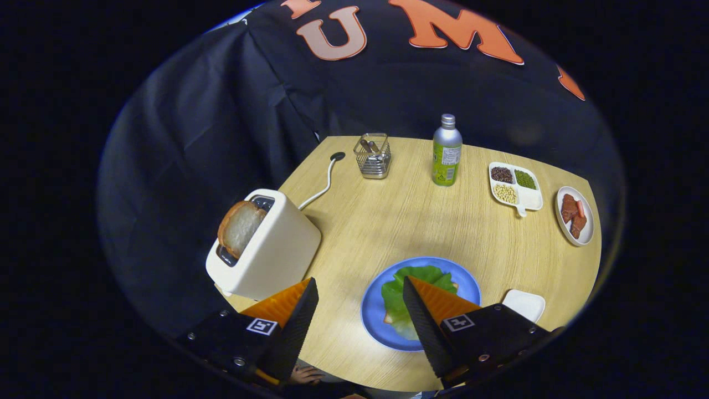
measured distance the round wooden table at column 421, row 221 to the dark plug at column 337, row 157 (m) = 0.403
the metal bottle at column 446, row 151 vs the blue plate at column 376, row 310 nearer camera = blue plate
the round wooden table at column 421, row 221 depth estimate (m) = 0.375
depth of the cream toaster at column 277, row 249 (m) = 0.276
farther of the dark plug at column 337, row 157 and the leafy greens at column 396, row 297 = dark plug
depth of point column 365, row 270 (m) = 0.336
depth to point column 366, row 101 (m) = 0.658
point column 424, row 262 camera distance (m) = 0.292
